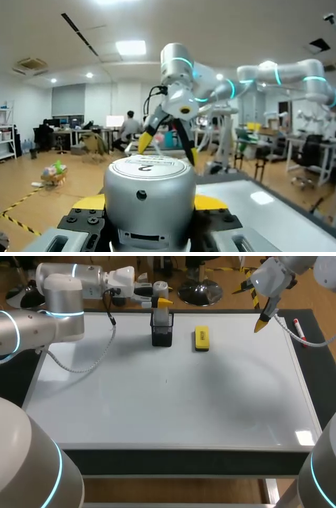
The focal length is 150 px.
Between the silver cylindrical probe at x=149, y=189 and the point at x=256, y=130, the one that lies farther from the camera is the point at x=256, y=130.
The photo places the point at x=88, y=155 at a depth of 3.83m.
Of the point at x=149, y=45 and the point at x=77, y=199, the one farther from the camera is the point at x=149, y=45.
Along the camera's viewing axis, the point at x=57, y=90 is 4.34m out.
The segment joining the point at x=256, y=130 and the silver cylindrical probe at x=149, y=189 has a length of 4.87m.
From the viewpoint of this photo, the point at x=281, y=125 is 3.96m away.
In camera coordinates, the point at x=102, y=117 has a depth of 4.65m.
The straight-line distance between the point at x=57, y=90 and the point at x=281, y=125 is 7.96m.
